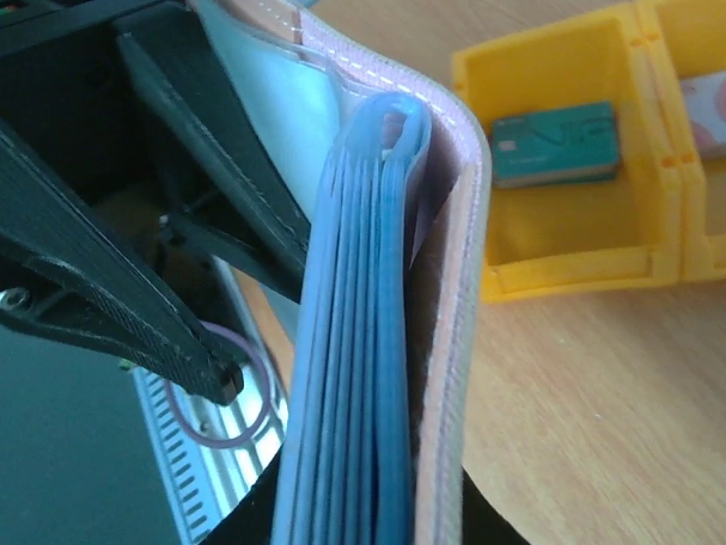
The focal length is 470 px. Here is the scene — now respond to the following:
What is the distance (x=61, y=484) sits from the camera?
43.9cm

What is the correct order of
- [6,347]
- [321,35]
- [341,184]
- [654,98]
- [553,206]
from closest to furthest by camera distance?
[341,184]
[321,35]
[654,98]
[553,206]
[6,347]

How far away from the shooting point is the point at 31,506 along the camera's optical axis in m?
0.445

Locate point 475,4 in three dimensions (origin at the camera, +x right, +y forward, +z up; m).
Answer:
(0.108, 0.445, 0.258)

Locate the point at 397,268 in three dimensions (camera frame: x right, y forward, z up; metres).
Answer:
(0.005, 0.069, 0.001)

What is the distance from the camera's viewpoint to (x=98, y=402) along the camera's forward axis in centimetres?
45.5

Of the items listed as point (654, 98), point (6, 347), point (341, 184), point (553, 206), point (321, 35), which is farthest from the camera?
point (6, 347)

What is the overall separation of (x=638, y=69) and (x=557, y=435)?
237 mm

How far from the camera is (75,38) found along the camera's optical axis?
3.97 inches

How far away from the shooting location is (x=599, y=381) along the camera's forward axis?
0.308 meters

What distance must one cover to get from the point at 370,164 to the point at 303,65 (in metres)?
0.043

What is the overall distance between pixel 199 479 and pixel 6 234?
1.195 ft

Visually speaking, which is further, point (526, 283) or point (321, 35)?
point (526, 283)

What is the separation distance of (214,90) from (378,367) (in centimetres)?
7.9

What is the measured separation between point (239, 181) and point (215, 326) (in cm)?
33.6

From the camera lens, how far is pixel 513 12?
0.426 metres

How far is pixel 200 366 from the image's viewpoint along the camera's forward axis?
86 mm

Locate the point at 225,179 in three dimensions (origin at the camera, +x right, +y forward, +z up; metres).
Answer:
(-0.030, 0.104, 0.021)

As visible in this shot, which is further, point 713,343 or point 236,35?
point 713,343

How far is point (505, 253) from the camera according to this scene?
0.358 metres

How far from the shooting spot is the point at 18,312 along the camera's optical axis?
0.113 meters

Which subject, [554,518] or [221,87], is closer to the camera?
[221,87]

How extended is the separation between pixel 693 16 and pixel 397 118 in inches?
12.91
